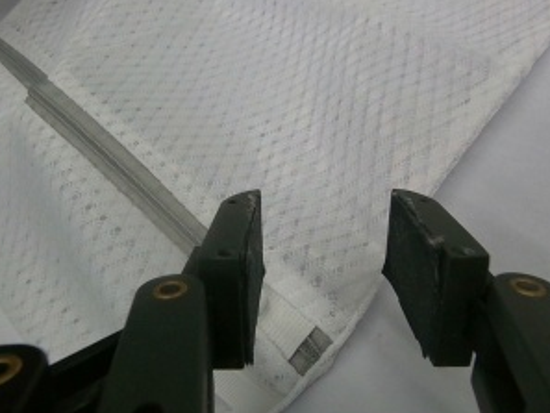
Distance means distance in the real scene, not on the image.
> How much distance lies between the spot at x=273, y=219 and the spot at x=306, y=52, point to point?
approximately 0.088 m
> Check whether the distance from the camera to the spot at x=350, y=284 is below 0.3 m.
yes
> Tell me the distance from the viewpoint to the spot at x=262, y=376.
approximately 0.129 m
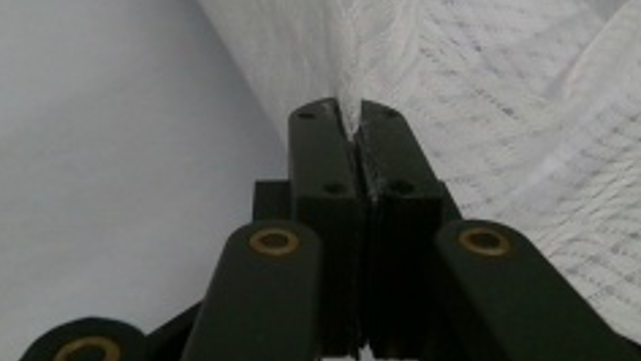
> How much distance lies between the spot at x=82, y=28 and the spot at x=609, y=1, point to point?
approximately 0.186 m
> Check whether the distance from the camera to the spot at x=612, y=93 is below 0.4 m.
yes
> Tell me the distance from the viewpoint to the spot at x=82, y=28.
approximately 0.135 m
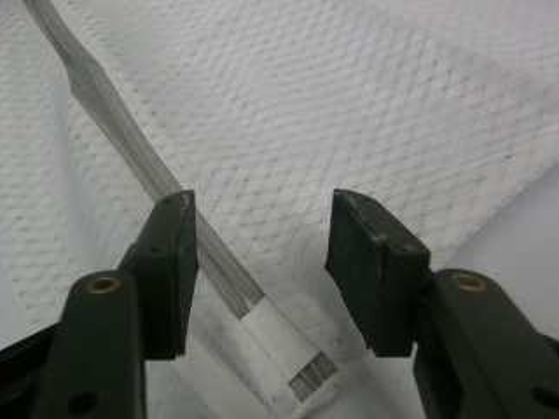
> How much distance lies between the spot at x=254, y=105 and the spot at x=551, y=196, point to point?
approximately 0.114 m
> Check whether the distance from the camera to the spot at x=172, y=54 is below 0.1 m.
no
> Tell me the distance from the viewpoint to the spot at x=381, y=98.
approximately 0.159 m
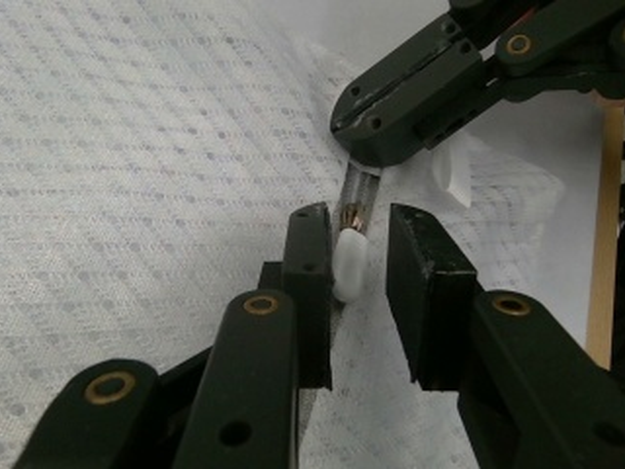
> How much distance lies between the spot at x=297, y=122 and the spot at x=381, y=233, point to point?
approximately 0.041 m
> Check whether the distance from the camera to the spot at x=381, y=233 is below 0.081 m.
no
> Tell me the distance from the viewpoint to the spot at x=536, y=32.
approximately 0.094 m
